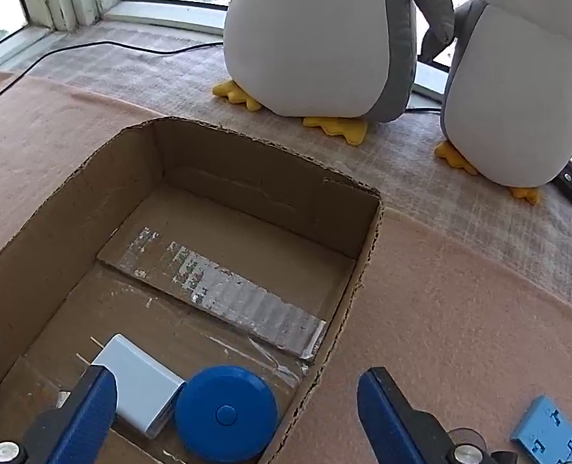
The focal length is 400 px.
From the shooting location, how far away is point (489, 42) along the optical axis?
9.74 inches

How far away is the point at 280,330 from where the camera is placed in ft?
0.731

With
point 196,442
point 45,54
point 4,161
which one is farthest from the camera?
point 45,54

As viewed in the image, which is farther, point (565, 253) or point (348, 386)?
point (565, 253)

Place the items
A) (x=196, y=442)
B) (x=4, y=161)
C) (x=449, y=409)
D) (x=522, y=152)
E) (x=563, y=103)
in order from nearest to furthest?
(x=196, y=442), (x=449, y=409), (x=563, y=103), (x=522, y=152), (x=4, y=161)

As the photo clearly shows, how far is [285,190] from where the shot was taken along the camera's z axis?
0.247 meters

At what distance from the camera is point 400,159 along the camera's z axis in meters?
0.330

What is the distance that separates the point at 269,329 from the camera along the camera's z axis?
223 mm

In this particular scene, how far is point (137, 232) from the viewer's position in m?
0.259

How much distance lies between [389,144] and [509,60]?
0.436 ft

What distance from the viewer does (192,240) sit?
10.17 inches

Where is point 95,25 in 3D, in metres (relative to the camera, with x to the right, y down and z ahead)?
(-0.279, -0.326, 0.512)

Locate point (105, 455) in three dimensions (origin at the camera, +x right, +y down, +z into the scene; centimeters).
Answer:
(-9.2, 11.7, 17.1)

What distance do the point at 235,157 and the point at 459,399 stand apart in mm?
199

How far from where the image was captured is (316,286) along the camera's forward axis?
24.2 centimetres

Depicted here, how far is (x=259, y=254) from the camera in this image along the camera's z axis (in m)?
0.254

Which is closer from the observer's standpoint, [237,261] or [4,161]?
[237,261]

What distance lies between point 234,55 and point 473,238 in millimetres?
253

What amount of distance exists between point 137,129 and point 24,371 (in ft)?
0.558

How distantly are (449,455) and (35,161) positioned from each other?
378mm

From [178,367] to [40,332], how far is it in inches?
3.73

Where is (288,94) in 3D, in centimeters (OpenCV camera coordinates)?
(0.4, -11.8, 33.2)
